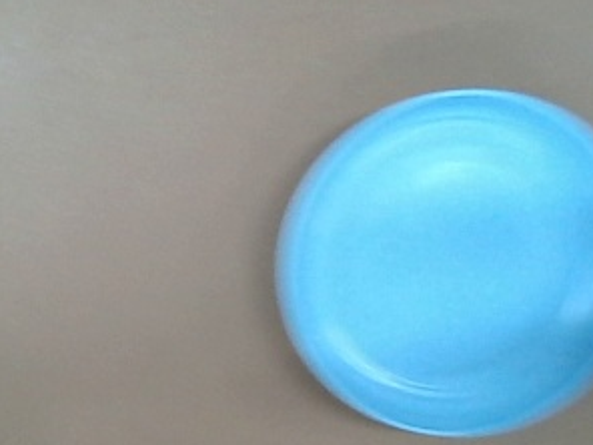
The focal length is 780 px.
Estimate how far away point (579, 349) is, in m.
0.448
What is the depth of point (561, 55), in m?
0.430
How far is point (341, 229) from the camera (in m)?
0.455
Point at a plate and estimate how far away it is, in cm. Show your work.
Pixel: (465, 255)
Opposite edges: (464, 91), (464, 435)
Span in pixels = 435 - 91 = 344 px
Physical span ~ 19.9 cm
Depth = focal length * physical span / span in pixels = 780 * 19.9 / 344 = 45.1 cm
